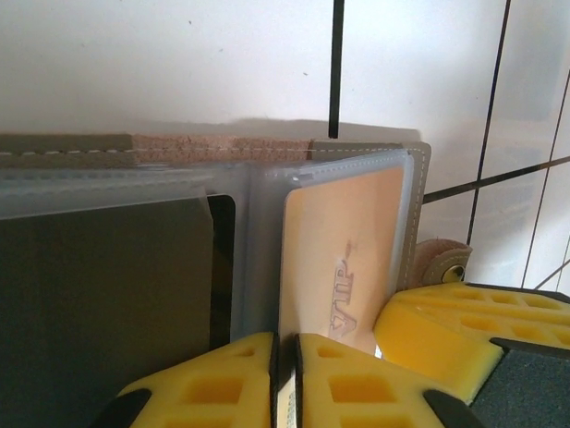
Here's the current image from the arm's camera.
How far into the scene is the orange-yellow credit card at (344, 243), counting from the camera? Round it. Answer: I'd estimate 0.11 meters.
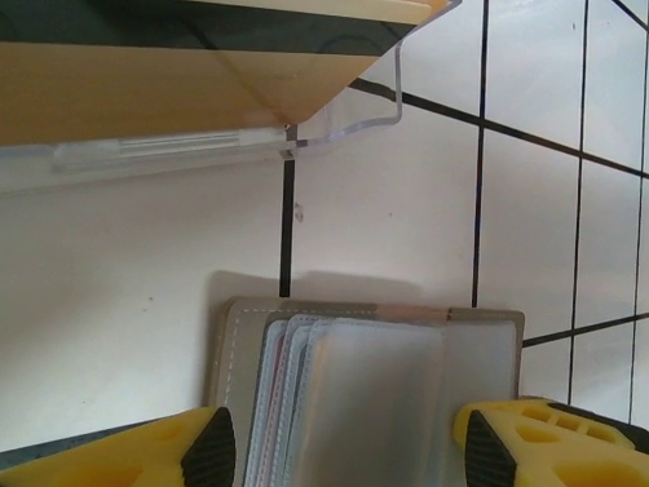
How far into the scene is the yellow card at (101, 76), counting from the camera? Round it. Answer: I'd estimate 0.09 meters.
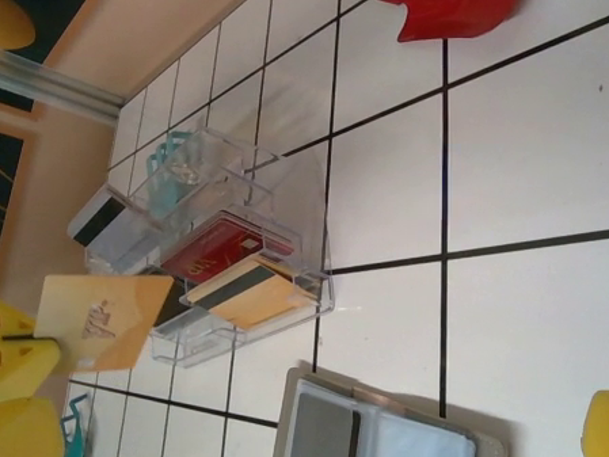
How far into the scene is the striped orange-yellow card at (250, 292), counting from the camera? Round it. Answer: I'd estimate 0.36 meters.
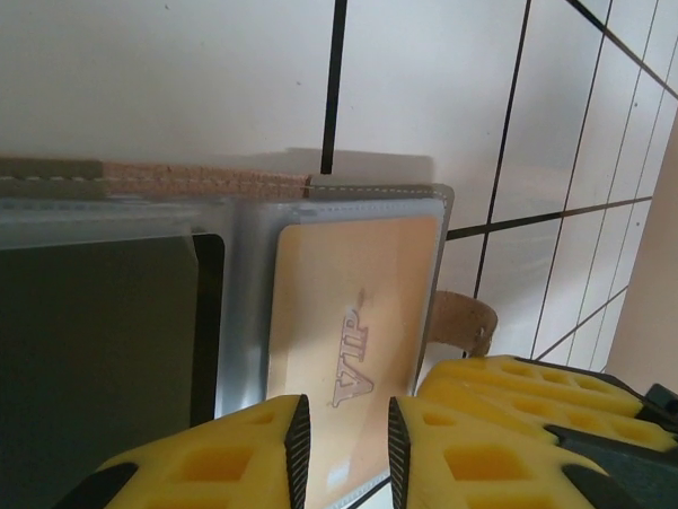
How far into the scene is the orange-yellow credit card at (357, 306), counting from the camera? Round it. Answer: I'd estimate 0.11 meters.
